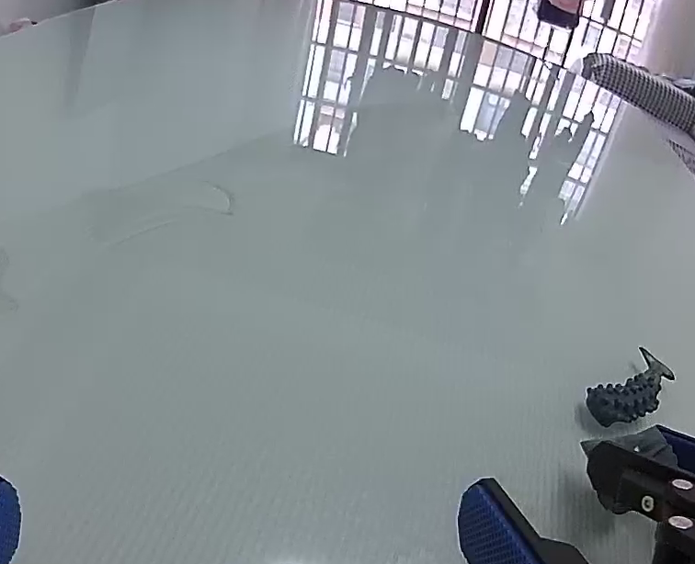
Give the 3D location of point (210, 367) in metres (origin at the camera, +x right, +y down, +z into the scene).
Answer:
(-0.052, 0.033, 0.210)

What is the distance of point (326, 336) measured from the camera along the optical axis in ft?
0.785

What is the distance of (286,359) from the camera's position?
22.4cm

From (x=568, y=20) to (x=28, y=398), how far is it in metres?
3.510

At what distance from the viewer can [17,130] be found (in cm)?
33.5

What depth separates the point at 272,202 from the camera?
0.318 m

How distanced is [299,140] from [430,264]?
0.153 meters

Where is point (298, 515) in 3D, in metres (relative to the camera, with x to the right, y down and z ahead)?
(-0.014, 0.075, 0.169)

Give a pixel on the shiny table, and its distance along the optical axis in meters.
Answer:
(149,307), 0.229 meters

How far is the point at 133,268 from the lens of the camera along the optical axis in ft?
0.806

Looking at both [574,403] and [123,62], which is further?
[123,62]

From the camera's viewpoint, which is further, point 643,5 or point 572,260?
point 643,5

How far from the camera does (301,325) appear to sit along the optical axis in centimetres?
24.1

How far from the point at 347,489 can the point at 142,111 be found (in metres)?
0.325

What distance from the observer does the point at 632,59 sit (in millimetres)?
3225

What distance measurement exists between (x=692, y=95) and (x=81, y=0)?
278.4 cm

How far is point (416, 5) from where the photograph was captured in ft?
11.332

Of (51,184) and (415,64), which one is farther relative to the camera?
(415,64)
